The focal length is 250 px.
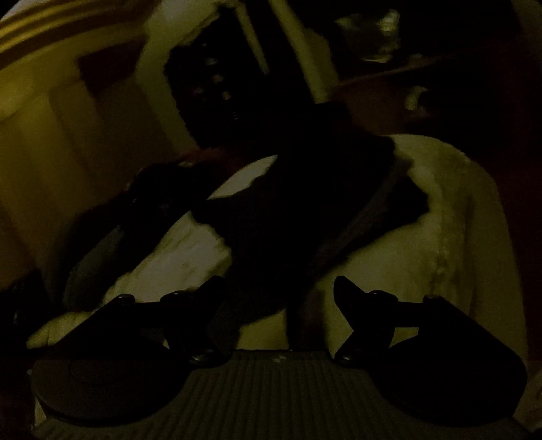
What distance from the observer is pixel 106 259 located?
0.454m

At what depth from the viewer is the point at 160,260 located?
1.309 ft

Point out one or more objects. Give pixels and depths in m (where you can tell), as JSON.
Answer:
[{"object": "yellowish wall", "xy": [50, 135]}, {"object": "dark cloth", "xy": [298, 203]}, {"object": "pale garment", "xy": [423, 220], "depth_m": 0.231}]

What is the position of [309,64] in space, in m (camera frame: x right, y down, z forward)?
(0.183, -0.837, 1.155)

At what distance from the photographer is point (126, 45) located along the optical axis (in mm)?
1595

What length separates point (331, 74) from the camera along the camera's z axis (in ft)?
3.926

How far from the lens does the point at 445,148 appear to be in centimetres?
35.0

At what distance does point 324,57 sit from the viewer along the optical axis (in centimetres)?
114.0

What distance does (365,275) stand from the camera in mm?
201

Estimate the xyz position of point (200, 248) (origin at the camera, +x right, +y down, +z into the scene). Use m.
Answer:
(-0.123, 0.047, 0.394)

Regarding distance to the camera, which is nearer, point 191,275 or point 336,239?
point 336,239

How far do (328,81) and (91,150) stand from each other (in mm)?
1687

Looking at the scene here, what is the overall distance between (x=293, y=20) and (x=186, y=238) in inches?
49.70

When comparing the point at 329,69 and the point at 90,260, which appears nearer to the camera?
the point at 90,260

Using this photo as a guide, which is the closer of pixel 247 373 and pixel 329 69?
pixel 247 373

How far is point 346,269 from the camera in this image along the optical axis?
214 millimetres

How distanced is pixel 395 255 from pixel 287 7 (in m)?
1.387

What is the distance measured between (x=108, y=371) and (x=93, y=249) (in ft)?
1.857
